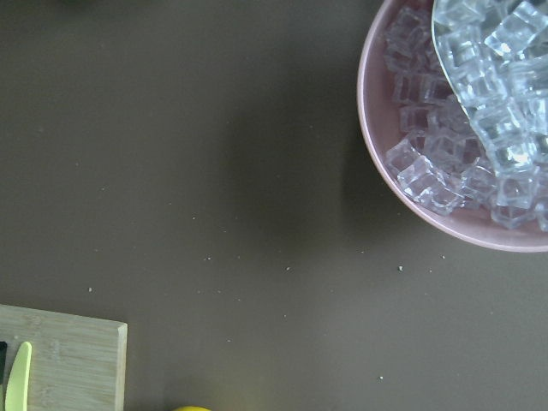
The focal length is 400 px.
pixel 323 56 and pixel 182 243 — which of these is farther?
pixel 182 243

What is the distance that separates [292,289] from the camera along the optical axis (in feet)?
1.177

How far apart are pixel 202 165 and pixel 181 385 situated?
0.209 metres

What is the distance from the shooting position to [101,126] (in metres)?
0.375

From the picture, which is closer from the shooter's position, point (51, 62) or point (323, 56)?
point (323, 56)

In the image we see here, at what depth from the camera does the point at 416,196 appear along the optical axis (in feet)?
0.901

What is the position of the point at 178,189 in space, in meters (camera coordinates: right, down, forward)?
(-0.090, -0.014, 0.368)

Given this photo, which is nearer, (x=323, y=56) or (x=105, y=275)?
(x=323, y=56)

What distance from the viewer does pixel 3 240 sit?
0.392 meters

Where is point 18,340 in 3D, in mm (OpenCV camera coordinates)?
(-244, 129, 375)

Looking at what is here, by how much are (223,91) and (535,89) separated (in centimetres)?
23.9

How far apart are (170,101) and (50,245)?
0.602 ft

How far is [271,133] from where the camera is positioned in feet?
1.165

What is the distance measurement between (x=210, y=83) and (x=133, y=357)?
269 millimetres

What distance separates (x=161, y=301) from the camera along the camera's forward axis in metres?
0.374

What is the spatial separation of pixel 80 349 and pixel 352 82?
0.348 metres

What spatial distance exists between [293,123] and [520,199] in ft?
0.608

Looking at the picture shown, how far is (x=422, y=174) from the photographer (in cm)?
27.6

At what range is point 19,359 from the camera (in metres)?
0.371

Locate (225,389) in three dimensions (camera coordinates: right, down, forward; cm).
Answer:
(-4.6, 17.3, 37.0)

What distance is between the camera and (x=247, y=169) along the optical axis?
0.359 m
